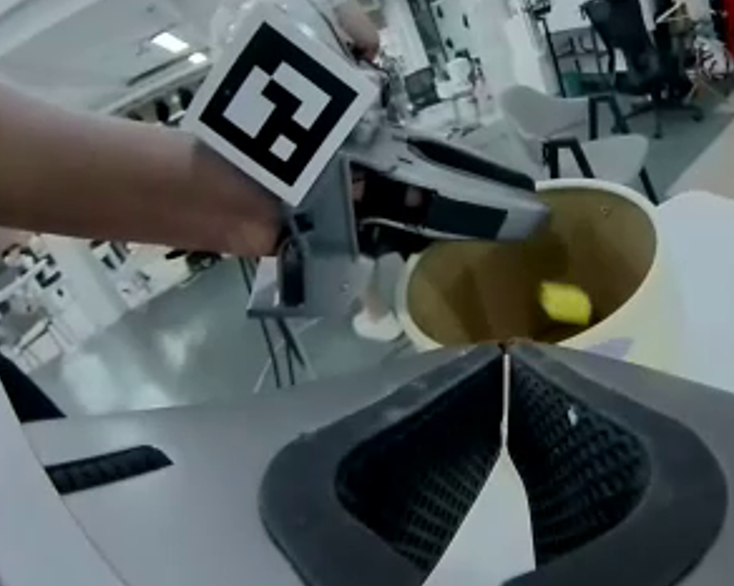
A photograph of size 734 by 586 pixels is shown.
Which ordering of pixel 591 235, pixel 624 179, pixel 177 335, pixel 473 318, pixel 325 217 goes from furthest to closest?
1. pixel 177 335
2. pixel 624 179
3. pixel 473 318
4. pixel 591 235
5. pixel 325 217

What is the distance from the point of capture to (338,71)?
142 millimetres

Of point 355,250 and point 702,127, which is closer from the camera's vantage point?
point 355,250

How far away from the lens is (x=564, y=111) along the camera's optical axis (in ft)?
4.234

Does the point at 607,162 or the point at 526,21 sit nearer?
the point at 607,162

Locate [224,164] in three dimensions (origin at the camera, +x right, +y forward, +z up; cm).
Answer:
(-7.0, 18.1, 5.6)

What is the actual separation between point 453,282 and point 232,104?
0.215 m

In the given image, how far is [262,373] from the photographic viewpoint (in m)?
2.008

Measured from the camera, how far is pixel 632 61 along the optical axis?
1635 mm

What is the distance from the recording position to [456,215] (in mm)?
192

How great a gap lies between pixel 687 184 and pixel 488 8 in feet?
11.209

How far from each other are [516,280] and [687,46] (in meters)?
2.859

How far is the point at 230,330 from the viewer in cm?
251.1

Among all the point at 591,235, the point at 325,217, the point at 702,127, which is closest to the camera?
the point at 325,217

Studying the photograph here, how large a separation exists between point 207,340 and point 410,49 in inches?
175.76

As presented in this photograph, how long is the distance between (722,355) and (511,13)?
14.598 ft

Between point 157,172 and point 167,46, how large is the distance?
5.198 meters

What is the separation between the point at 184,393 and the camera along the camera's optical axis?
219.1 centimetres

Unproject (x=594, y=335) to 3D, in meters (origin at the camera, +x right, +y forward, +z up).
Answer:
(0.099, 0.156, -0.025)

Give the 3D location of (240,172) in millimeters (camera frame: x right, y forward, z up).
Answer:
(-62, 182, 53)

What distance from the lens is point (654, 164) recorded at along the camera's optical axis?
163.3 centimetres

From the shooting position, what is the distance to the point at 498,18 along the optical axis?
3416mm

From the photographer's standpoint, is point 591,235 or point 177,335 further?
point 177,335
